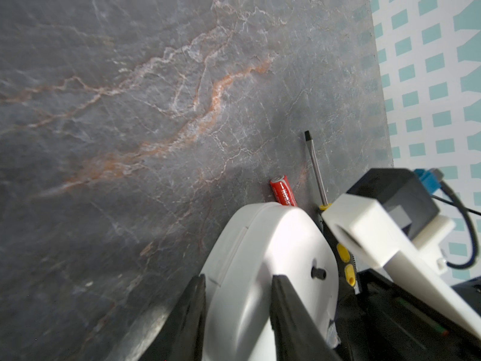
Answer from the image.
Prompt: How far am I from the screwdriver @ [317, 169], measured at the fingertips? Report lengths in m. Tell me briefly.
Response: Right now, the screwdriver @ [317, 169] is 0.147 m from the gripper tips.

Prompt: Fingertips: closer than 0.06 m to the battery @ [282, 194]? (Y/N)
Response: N

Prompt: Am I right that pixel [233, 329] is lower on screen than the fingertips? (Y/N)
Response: Y.

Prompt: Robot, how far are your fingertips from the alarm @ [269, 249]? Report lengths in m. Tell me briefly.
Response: The distance separating the alarm @ [269, 249] from the fingertips is 0.023 m.

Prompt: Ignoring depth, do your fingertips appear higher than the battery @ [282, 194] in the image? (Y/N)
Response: N.

